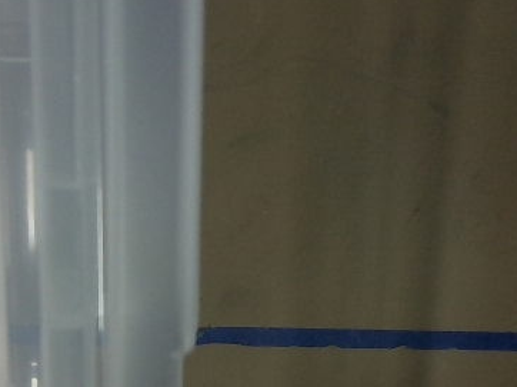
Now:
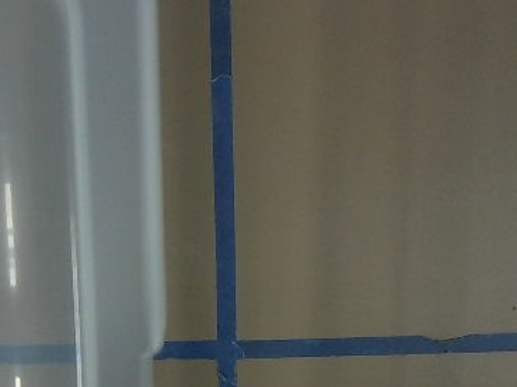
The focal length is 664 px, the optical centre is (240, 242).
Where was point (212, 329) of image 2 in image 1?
out of view
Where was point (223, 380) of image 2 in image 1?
out of view
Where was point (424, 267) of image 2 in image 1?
out of view
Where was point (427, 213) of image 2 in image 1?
out of view
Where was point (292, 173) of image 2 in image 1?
out of view
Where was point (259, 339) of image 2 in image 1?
out of view
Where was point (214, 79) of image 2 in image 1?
out of view
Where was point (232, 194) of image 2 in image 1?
out of view
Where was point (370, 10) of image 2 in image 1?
out of view
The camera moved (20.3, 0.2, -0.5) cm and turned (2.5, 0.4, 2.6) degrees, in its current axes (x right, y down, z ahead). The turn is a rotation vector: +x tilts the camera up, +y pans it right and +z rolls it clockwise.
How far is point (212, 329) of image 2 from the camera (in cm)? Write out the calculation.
Match in image 1: out of view, so can't triangulate
Depth by eye ≈ 34.1 cm
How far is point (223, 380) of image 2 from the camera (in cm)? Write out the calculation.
Match in image 1: out of view, so can't triangulate
Depth by eye ≈ 34.5 cm
